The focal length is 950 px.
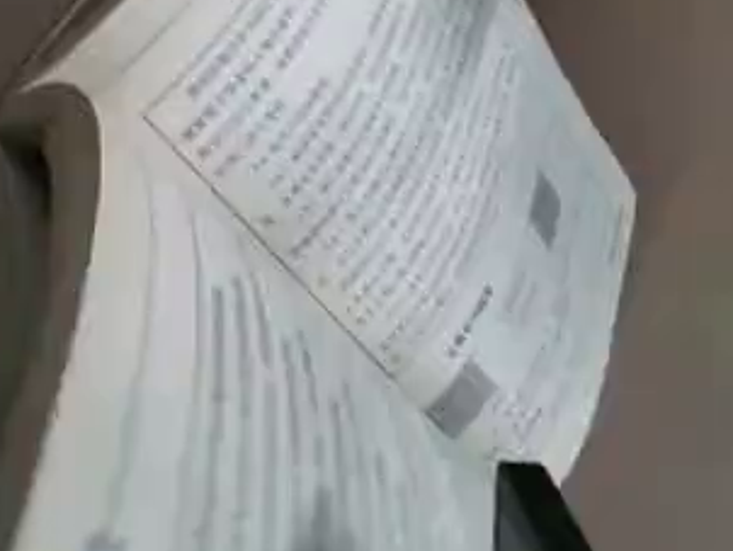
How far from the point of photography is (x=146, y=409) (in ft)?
0.481

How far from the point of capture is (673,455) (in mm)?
469

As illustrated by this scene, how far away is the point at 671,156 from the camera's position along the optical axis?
17.44 inches

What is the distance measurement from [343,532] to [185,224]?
6.7 cm

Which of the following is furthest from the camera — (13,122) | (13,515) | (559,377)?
(559,377)

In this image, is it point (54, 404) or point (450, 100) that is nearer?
point (54, 404)

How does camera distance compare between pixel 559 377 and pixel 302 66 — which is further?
pixel 559 377

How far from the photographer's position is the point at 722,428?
509 millimetres

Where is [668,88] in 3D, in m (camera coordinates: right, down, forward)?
(0.137, -0.086, 0.439)

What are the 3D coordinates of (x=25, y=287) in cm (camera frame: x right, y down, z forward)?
(-6.8, 0.2, 18.4)

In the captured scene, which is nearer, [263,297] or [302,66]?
[263,297]

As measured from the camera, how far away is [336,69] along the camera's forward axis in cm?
24.1

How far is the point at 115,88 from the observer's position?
0.192 m

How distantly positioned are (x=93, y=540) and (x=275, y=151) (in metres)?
0.115

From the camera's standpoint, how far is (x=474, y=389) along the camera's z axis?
292mm

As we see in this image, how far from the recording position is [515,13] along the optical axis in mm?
325

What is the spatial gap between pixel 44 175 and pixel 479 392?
0.156 meters

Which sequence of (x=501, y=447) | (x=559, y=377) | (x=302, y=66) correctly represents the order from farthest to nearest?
(x=559, y=377), (x=501, y=447), (x=302, y=66)

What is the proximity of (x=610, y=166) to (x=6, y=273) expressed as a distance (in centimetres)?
27.3

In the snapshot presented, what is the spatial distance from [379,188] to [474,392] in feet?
0.242

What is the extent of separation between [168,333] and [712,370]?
39.7 cm

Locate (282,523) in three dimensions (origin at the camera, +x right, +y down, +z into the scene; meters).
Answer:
(-0.015, 0.044, 0.173)

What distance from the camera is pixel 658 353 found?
449 mm
